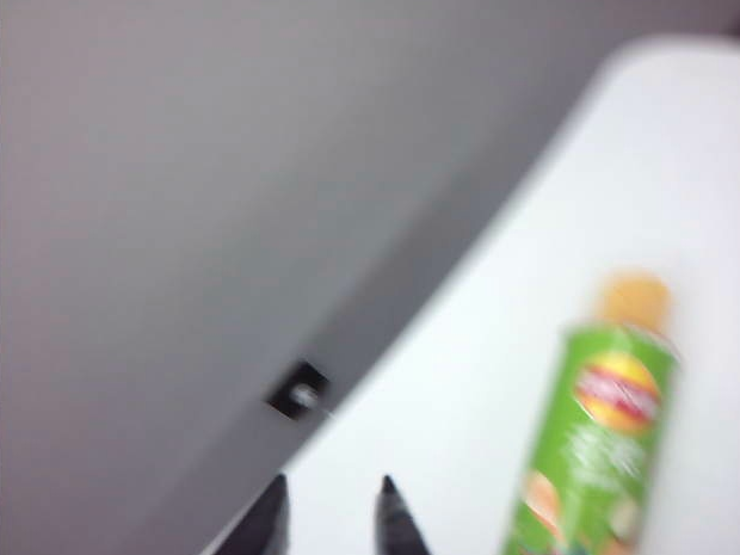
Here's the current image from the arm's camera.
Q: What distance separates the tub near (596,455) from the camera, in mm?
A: Looks like 279 millimetres.
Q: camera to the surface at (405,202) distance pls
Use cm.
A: Depth: 87.7 centimetres.
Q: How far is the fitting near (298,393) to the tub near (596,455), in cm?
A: Straight line: 65.7 centimetres.
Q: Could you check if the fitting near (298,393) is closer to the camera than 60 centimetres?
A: No.
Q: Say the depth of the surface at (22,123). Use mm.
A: It's 532 millimetres away.
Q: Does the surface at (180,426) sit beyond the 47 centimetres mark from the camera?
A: Yes.
